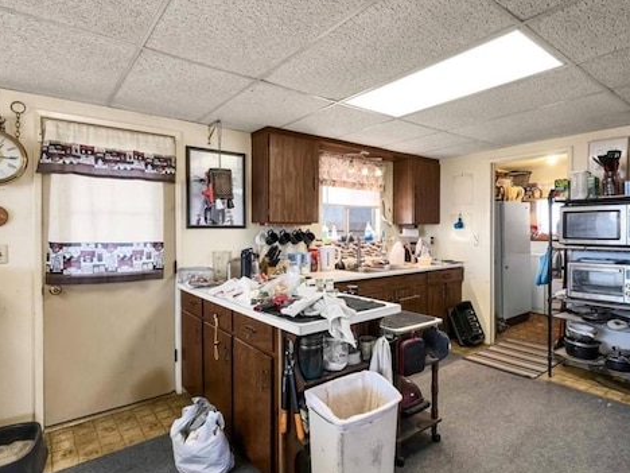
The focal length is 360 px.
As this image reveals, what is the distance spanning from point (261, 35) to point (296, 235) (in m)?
2.08

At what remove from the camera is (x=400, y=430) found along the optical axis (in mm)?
2119

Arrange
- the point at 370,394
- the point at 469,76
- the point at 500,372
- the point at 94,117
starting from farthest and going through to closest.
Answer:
the point at 500,372 → the point at 94,117 → the point at 469,76 → the point at 370,394

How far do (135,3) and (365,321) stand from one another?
5.77 feet

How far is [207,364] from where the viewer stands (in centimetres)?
255

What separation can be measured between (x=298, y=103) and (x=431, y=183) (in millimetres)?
2507

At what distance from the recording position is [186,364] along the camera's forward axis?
9.72 feet

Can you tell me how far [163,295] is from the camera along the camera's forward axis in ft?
9.85

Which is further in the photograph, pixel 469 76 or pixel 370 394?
pixel 469 76

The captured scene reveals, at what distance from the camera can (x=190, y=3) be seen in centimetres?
146

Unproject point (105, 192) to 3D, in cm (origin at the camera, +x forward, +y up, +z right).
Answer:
(273, 32, -150)

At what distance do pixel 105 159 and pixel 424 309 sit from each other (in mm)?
3236

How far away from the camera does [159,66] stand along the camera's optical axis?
6.71ft

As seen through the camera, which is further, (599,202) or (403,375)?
(599,202)

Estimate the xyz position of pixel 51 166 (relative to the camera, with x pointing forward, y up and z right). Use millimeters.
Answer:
(2527, 464, -1733)

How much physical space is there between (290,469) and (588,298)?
9.08 feet

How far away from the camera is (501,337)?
4292 mm

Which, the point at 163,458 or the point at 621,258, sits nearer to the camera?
the point at 163,458

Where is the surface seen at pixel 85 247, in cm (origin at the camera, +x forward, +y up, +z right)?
(266, -8, -160)

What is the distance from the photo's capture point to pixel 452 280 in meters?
4.18

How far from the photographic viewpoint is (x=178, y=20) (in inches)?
62.2

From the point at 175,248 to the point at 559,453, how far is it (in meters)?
3.01

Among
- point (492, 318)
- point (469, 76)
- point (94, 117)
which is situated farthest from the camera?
point (492, 318)
